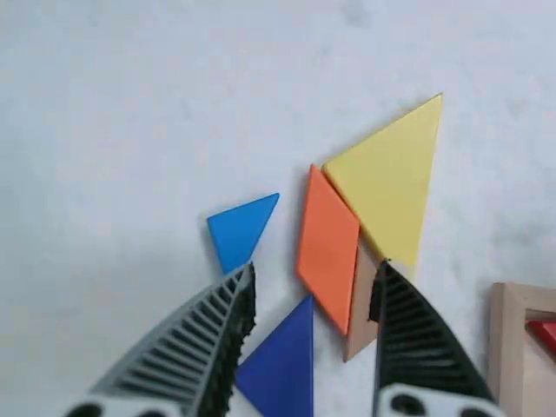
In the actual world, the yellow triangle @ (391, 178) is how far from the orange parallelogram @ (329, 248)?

4.1cm

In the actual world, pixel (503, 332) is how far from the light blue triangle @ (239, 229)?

12.1cm

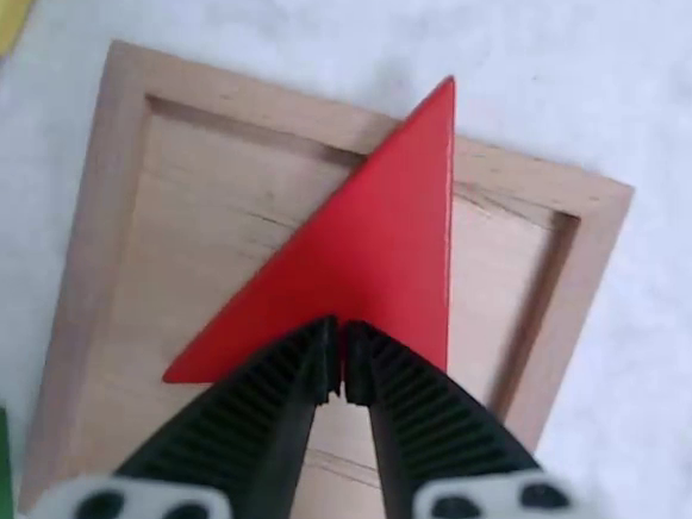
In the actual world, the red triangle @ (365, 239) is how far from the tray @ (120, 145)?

6.1cm

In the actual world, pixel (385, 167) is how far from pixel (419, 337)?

4.2cm

